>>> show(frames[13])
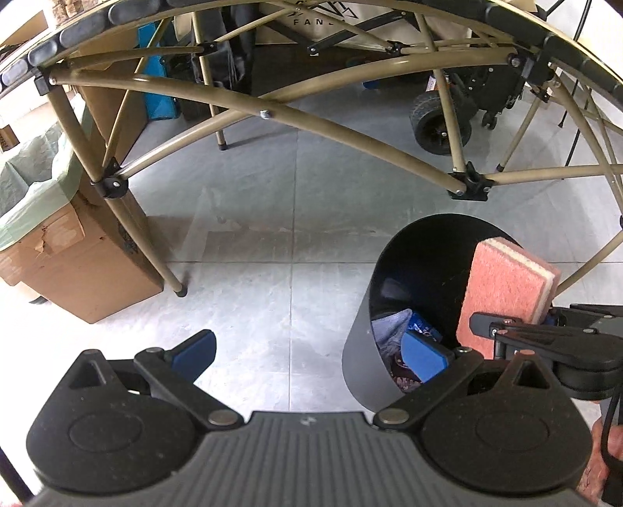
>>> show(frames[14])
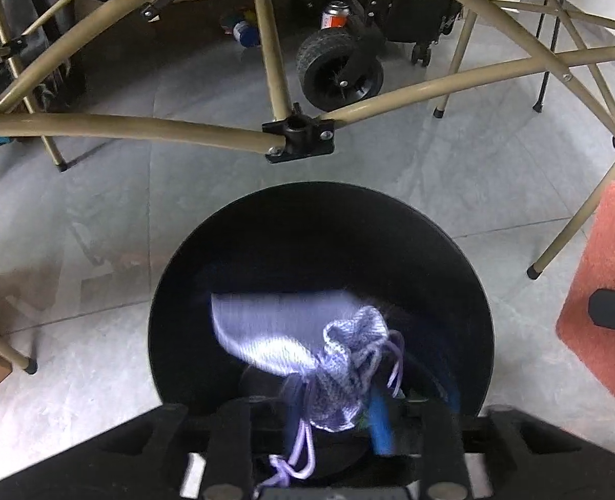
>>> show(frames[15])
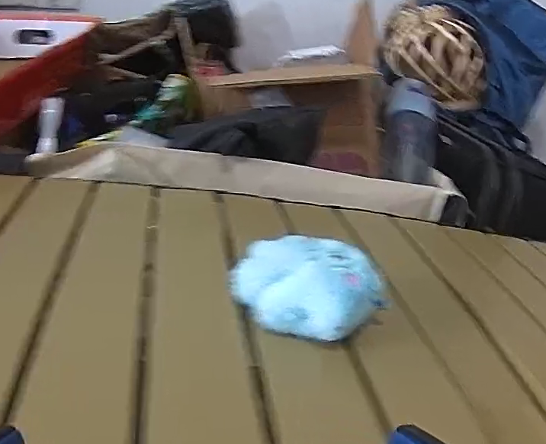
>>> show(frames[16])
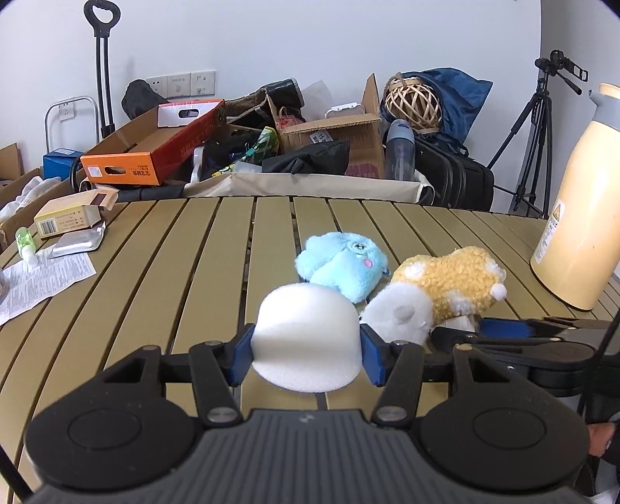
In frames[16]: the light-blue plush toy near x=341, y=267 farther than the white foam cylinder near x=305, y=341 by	5.7 inches
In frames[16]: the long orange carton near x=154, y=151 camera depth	17.7 inches
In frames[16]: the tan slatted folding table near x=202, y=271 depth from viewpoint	12.0 inches
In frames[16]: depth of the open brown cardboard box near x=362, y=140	24.0 inches
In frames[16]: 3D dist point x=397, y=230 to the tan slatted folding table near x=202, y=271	11.1 inches
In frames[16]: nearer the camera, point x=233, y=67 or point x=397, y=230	point x=397, y=230
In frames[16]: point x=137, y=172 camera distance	18.6 inches
